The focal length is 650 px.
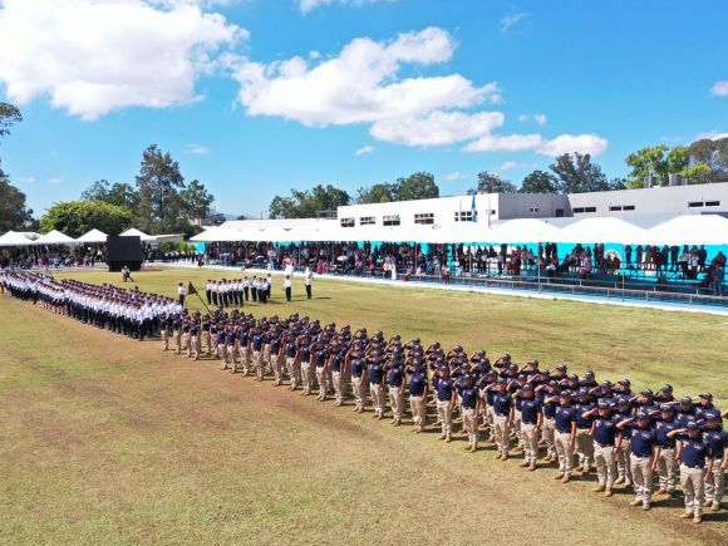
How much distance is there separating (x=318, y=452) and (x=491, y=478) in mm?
2884

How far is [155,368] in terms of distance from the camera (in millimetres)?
17232

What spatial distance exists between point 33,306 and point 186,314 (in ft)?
52.1

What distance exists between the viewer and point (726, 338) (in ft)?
63.2

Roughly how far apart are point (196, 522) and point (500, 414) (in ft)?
15.8

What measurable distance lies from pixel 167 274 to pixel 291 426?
4089cm

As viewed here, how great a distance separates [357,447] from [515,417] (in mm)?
2674

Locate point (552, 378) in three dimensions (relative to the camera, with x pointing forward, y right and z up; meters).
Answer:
(10.58, 3.08, -1.72)

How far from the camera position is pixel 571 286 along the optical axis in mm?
30738

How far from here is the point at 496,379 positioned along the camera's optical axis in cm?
1084

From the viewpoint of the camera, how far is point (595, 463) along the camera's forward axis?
9195 millimetres

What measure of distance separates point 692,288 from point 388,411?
20.3m

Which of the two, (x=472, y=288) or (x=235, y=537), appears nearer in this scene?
(x=235, y=537)

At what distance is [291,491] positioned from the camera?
914 centimetres

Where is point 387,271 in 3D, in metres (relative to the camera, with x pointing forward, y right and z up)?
(42.03, 1.50, 0.07)

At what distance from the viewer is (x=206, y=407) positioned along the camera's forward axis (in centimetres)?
1343

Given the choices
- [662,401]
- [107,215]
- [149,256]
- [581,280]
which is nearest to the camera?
[662,401]

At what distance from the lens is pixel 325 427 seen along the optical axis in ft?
39.6

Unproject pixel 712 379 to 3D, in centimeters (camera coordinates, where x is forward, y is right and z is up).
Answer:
(1450, 779, -239)

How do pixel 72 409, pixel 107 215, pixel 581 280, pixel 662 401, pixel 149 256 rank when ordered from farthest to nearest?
pixel 107 215, pixel 149 256, pixel 581 280, pixel 72 409, pixel 662 401

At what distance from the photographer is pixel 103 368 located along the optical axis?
1730 cm

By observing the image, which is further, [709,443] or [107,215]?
[107,215]

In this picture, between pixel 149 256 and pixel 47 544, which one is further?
pixel 149 256
